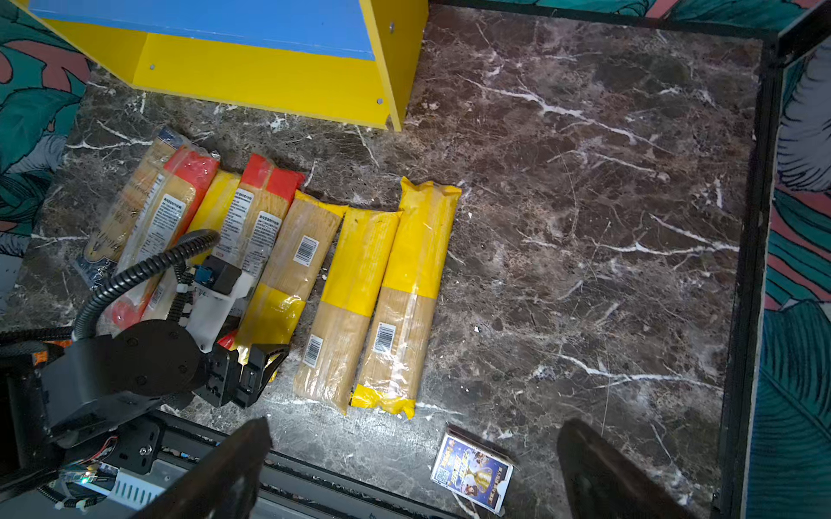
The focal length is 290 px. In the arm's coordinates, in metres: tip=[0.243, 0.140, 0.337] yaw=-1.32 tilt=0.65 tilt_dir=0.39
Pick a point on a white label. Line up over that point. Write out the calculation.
White label: at (307, 249)
Spot straight below the gripper: (437, 349)
Error right in the image ≈ -0.188 m
Error up in the image ≈ 0.133 m
Image right, in the arm's axes = (cos(yaw), sin(yaw)) = (cos(-1.32), sin(-1.32)) = (0.248, -0.969)
Image up, in the arm's axes = (-sin(yaw), cos(yaw)) = (0.969, 0.248)
Move = error right · image right + error up · image up = -0.188 · (0.248, -0.969) + 0.133 · (0.969, 0.248) = (0.082, 0.215) m
Target = tip + move = (0.243, 0.140) + (0.082, 0.215) = (0.325, 0.355) m
Distance to move = √(0.082² + 0.215²) = 0.230 m
Lined up already (within 0.02 m)? 0.230 ≥ 0.02, so no
